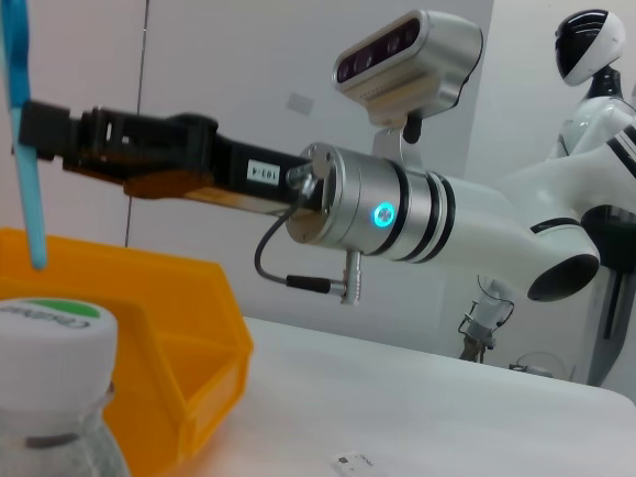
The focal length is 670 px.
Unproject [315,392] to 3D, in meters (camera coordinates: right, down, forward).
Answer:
(-0.002, 0.136, 0.589)

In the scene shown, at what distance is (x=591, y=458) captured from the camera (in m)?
0.539

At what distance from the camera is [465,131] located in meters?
0.766

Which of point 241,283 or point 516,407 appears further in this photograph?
point 241,283

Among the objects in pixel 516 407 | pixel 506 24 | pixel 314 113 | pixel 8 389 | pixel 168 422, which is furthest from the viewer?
pixel 506 24

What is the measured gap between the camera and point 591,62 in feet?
6.246

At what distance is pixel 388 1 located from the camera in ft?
2.463

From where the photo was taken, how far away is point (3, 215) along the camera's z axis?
0.622 m

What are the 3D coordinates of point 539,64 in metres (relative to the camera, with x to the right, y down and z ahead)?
(0.745, -0.586, 2.276)

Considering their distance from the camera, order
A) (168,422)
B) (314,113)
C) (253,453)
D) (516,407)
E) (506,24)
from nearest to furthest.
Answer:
(168,422)
(253,453)
(516,407)
(314,113)
(506,24)

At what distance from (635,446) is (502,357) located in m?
1.764

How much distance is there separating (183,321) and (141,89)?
0.401 m

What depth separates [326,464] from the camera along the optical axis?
468mm

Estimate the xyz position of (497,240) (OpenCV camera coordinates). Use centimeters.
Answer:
(12.0, 0.1, 45.1)

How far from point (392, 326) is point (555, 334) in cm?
160.0

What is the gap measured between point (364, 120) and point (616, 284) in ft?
4.618

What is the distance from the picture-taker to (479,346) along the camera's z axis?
196.5cm

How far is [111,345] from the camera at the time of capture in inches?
6.15

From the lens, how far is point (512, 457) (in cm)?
52.1

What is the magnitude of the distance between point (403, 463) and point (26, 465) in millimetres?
378

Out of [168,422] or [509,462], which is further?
[509,462]

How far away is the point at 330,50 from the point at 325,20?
3.2 centimetres

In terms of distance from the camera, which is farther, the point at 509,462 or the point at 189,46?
the point at 189,46
